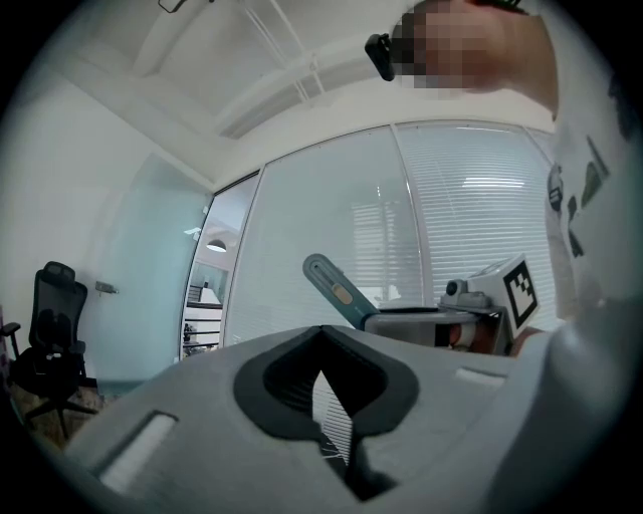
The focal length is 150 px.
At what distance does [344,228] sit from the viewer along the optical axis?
75.2 centimetres

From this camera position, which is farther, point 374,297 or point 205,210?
point 205,210

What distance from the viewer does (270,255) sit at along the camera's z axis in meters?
0.892

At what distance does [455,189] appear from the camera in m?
0.573

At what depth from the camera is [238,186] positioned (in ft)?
4.937

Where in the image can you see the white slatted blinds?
[472, 232]

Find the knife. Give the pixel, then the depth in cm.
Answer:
[337,290], 15.3 cm

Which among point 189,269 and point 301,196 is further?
point 189,269

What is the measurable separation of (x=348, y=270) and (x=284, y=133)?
63.94 inches

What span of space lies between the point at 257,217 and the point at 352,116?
115.3 cm

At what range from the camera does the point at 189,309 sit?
1.584 metres

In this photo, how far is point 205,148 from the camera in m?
1.561

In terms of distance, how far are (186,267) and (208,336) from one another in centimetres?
112.8

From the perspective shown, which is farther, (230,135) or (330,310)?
(230,135)

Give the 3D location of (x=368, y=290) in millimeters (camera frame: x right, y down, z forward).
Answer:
(200, 151, 619)

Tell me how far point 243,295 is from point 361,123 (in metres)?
1.506

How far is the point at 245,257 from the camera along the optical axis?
0.982m

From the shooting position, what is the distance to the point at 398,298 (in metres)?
0.561

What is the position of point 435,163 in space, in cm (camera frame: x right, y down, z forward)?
(63.7, -51.5, 64.9)
